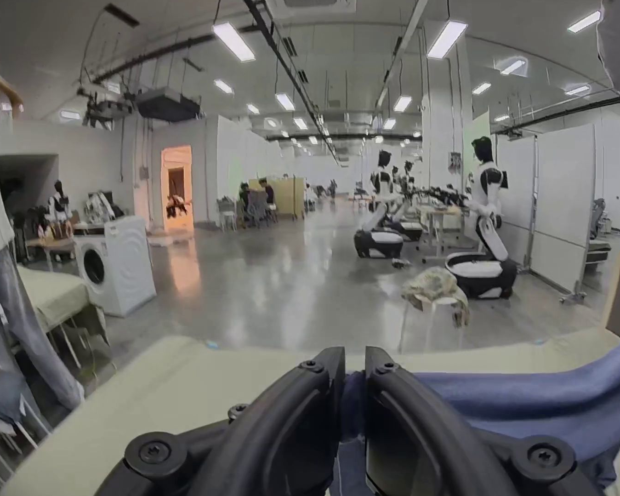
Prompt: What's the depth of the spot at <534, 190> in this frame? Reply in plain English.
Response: Relative to the camera, the spot at <534, 190> sits at a depth of 2.36 meters.

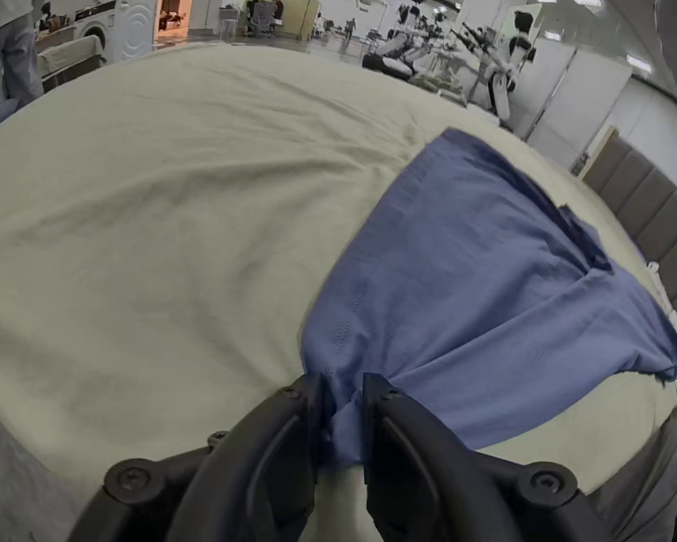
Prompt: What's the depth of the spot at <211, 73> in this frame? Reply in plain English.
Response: Relative to the camera, the spot at <211, 73> sits at a depth of 0.34 meters.

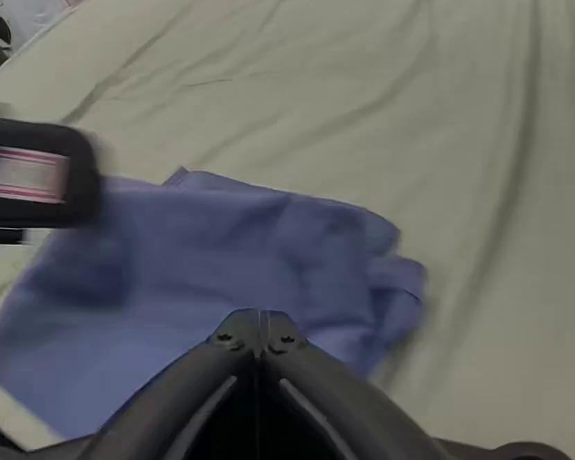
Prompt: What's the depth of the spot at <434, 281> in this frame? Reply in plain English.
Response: Relative to the camera, the spot at <434, 281> sits at a depth of 0.18 meters.

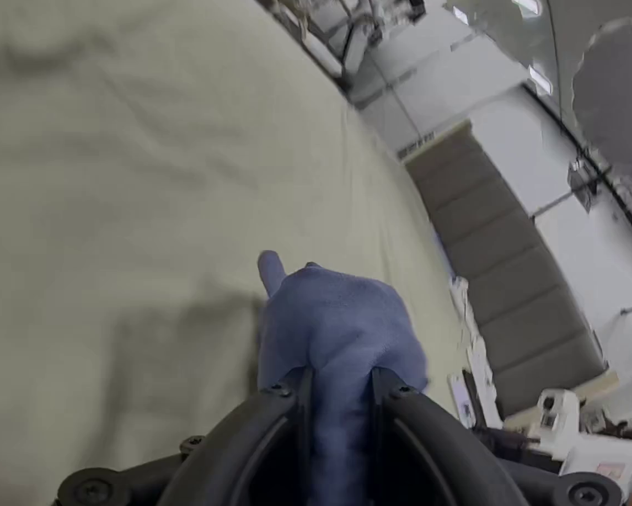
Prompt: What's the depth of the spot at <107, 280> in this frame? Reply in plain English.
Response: Relative to the camera, the spot at <107, 280> sits at a depth of 0.16 meters.

